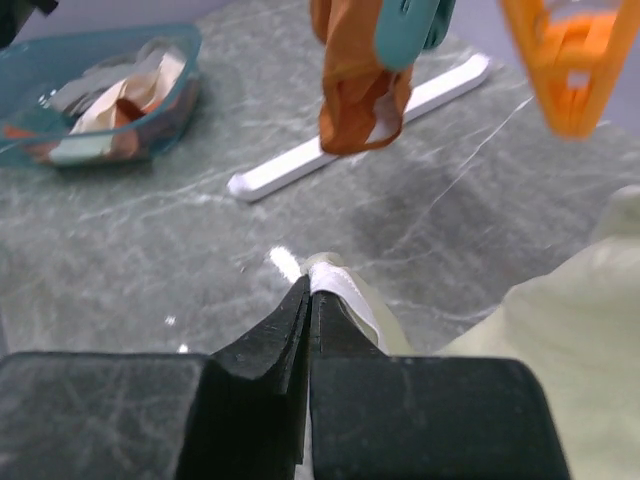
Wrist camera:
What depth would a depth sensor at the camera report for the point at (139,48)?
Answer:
23.9 in
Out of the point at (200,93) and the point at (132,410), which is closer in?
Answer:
The point at (132,410)
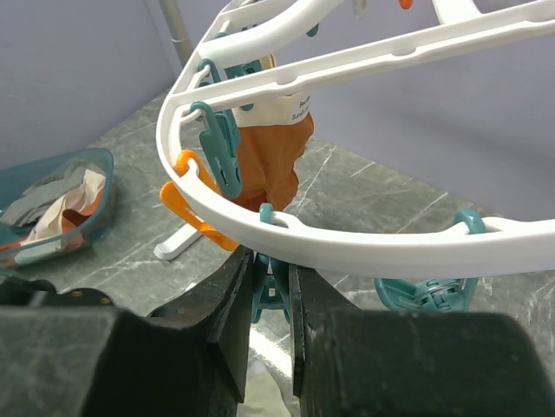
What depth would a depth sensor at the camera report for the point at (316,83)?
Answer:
7.2 in
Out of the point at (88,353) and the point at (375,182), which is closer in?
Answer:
The point at (88,353)
